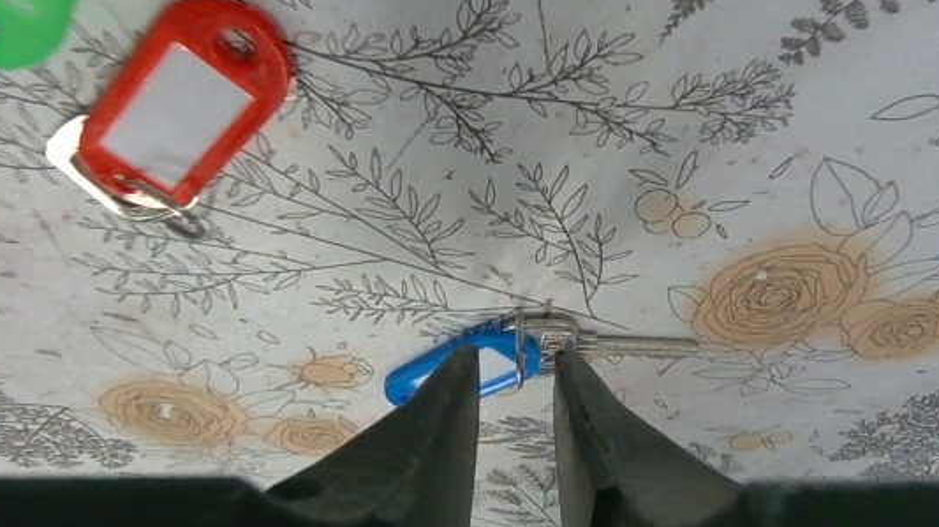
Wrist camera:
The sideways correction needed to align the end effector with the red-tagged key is 5.1 cm to the left.
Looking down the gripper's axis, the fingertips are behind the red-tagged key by 1.4 cm.
